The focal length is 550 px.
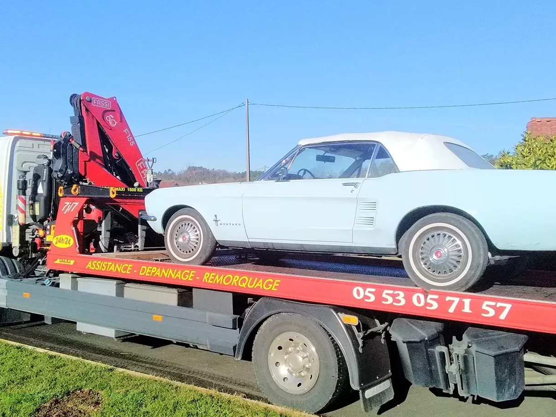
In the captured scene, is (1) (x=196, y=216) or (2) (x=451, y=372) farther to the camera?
(1) (x=196, y=216)

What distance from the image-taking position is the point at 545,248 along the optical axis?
3.97 metres

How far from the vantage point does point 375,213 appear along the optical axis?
4591mm

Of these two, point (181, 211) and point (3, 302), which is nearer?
point (181, 211)

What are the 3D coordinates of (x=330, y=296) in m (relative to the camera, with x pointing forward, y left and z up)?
(4.34, -0.41, -0.69)

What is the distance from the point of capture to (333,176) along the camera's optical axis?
509cm

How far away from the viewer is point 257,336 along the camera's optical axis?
484 centimetres

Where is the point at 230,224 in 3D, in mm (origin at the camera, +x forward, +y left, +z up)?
(5416, 474, -161)

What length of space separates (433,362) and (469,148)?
2163 millimetres

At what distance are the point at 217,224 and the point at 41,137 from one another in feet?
13.5

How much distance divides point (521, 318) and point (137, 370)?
12.7 feet

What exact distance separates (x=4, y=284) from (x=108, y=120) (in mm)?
2756

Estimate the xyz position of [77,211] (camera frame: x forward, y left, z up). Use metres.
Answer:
(6.68, 2.48, -0.03)

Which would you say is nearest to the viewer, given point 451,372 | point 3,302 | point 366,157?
point 451,372

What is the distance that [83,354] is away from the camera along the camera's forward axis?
6.39 metres

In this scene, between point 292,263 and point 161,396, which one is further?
point 292,263

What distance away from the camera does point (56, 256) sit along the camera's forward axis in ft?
22.2

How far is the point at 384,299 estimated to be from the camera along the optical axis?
4093 mm

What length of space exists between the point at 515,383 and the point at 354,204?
1803 mm

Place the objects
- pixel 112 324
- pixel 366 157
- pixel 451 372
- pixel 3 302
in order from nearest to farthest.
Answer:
1. pixel 451 372
2. pixel 366 157
3. pixel 112 324
4. pixel 3 302

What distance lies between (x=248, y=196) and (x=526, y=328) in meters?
2.71

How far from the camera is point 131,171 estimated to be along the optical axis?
8.38 meters

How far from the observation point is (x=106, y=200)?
6.93 m
